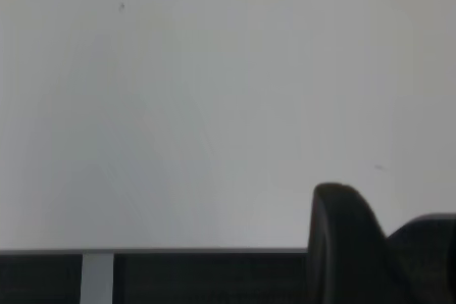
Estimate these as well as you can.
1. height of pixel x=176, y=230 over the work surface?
0.0 in
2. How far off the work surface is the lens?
18.7 in
